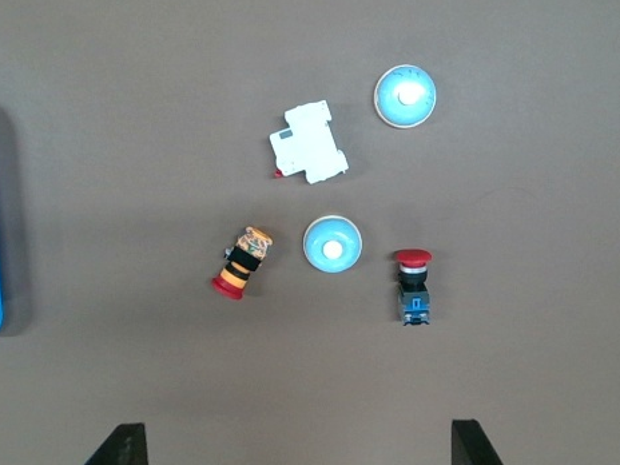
[request] Find the depth of point <393, 458>. I need it in millimeters. Number only.
[reply] 618
[request] Find the depth of point <271, 144>. I need it in millimeters. Number only.
[reply] 561
[request] Find the depth of point <167, 161>. I need it in millimeters. Number only.
[reply] 569
[request] Find the depth of point <40, 90>. I need it in millimeters. Number only.
[reply] 561
